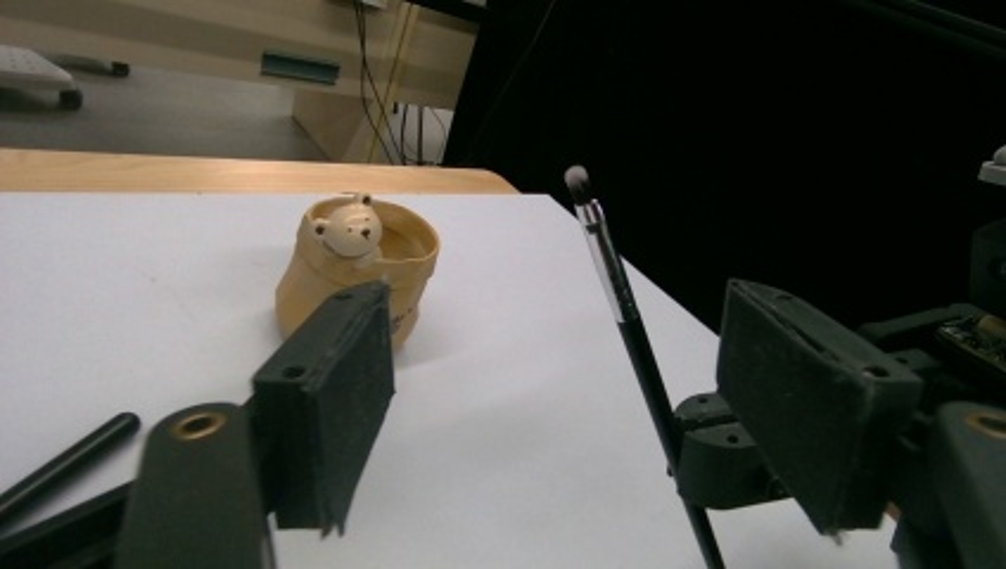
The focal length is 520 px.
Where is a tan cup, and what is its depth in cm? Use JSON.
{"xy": [319, 273], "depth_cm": 27.0}
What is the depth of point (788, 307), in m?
0.09
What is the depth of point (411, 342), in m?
0.34
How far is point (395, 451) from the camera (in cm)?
27.2
